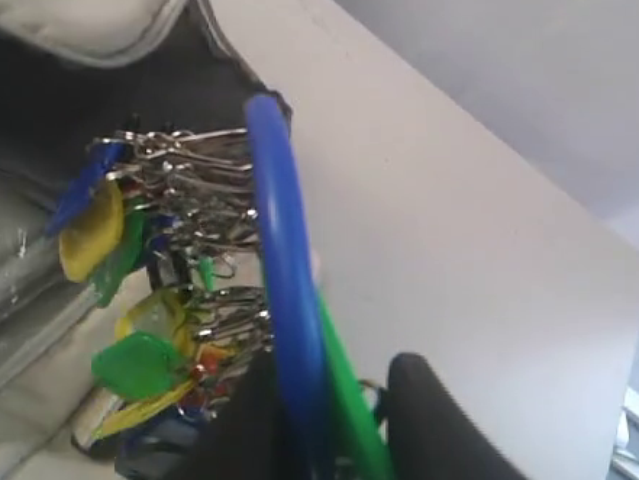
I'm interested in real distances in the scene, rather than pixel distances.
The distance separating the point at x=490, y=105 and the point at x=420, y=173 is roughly 0.182 m.
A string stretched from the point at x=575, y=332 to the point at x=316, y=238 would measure 0.278 m.
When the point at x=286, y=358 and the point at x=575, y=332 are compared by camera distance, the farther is the point at x=575, y=332.
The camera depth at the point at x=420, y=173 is 0.669 m.
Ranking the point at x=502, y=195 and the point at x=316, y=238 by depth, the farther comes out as the point at x=502, y=195.
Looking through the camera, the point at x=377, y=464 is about 0.091 m away.
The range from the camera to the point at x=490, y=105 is 0.796 m.
